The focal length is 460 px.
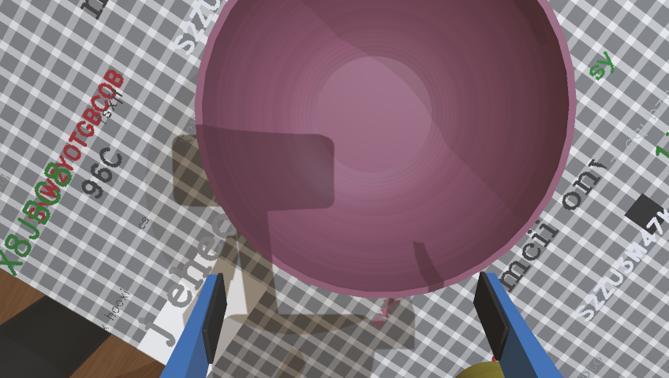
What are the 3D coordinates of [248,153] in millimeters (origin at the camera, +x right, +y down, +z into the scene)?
(-42, -17, 224)

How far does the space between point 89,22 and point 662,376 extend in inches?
15.06

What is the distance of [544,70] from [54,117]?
0.248 meters

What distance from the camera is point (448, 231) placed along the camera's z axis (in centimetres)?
22.8

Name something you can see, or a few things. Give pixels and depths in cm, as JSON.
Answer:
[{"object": "bowl", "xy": [384, 134], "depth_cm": 24.7}]

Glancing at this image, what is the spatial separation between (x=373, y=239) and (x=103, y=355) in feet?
3.950

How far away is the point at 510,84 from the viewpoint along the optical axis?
0.714 feet

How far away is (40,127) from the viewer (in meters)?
0.252

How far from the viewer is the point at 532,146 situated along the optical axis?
0.209 m

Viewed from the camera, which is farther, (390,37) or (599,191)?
(599,191)

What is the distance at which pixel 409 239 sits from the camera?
0.767 feet

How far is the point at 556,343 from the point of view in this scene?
273 mm

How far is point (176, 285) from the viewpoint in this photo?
0.268 m

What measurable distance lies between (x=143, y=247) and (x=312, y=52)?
145 mm

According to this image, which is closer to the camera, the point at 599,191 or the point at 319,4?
the point at 319,4

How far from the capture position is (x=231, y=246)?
0.264m

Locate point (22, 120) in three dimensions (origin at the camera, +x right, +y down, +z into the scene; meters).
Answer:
(-0.169, -0.037, 0.251)

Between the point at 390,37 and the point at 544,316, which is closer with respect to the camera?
the point at 390,37
